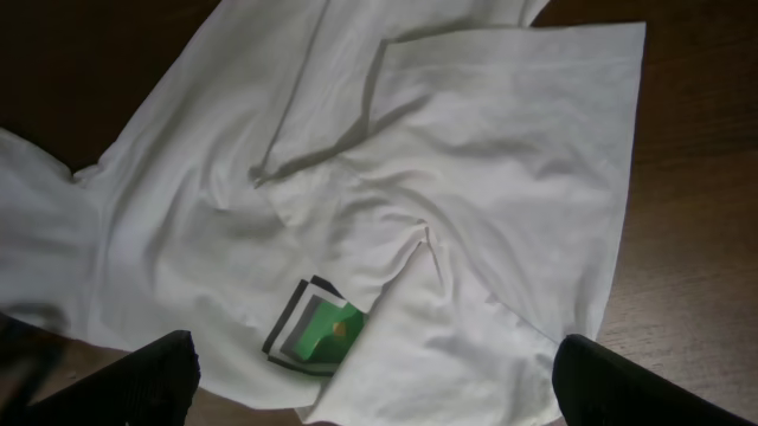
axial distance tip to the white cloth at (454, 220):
162 millimetres
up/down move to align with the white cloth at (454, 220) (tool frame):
Down by 42 millimetres
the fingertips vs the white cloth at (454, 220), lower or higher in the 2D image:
Lower
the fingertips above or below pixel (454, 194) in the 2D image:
Below
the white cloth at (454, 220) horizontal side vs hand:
Right
